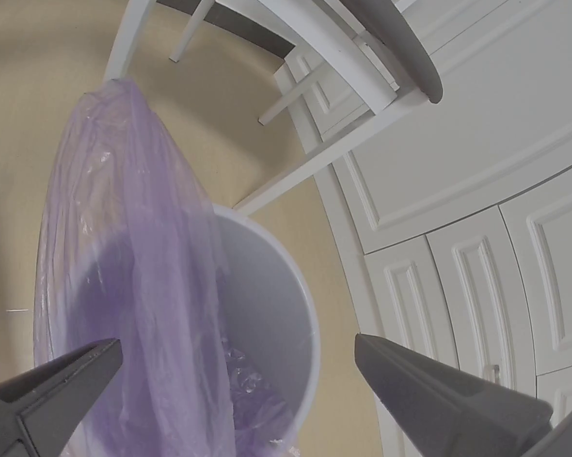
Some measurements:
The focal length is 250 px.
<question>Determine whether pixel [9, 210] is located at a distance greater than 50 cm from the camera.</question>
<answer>nope</answer>
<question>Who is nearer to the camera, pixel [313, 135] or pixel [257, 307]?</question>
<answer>pixel [257, 307]</answer>
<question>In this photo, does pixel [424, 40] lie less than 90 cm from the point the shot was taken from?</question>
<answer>yep</answer>
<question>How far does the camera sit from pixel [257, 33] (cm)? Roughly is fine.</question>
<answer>92 cm</answer>
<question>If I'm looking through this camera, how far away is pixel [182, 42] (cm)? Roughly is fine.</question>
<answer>53 cm</answer>
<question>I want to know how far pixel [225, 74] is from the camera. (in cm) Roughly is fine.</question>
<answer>72 cm</answer>
